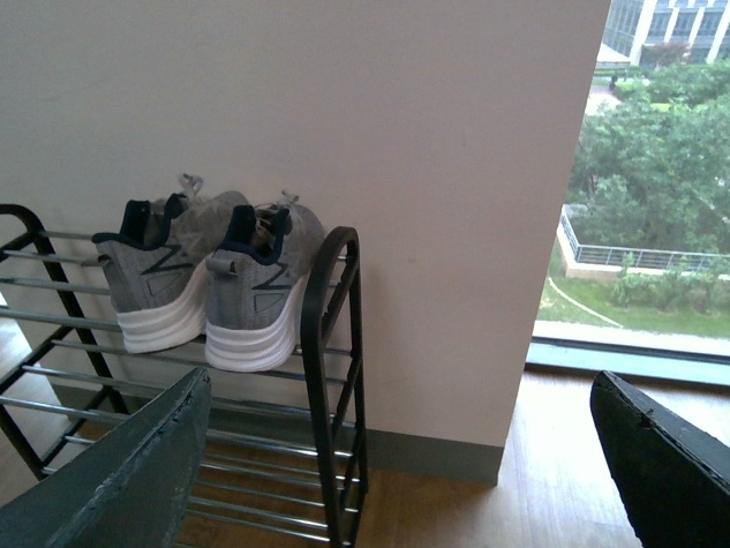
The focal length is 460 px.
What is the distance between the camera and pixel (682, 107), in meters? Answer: Approximately 0.82 meters
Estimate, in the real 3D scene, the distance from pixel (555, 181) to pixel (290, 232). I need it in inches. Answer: Approximately 12 inches
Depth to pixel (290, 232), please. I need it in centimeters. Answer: Approximately 46 centimeters
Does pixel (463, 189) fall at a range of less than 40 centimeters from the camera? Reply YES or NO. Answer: NO
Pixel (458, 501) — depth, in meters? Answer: Approximately 0.82 meters
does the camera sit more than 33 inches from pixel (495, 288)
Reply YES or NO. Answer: NO
